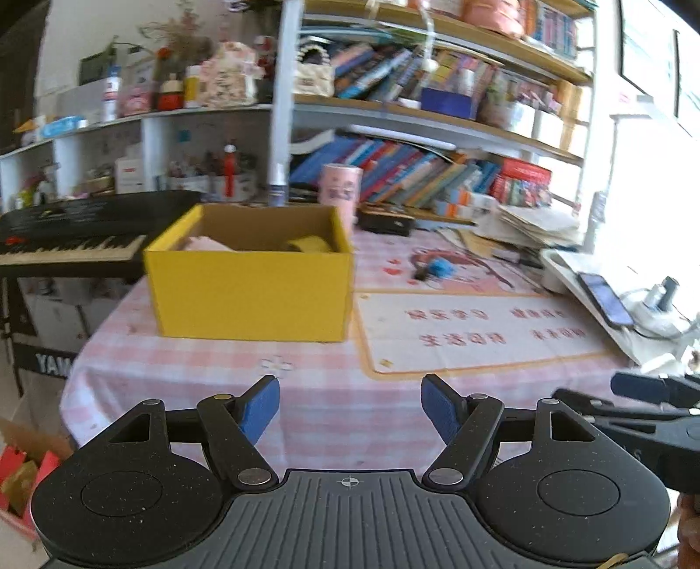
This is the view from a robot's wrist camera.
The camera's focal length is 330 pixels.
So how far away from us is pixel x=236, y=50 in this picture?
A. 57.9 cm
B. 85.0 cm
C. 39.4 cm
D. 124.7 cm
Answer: A.
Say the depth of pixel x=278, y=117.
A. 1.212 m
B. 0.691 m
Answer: B.
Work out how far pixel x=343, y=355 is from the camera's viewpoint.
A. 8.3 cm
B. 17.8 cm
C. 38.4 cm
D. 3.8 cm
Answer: C.
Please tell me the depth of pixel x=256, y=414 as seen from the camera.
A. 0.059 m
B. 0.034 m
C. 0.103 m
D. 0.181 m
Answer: C.
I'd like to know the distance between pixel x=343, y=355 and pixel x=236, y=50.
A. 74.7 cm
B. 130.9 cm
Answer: A.
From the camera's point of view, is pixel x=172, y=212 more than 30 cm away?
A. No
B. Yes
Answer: B.
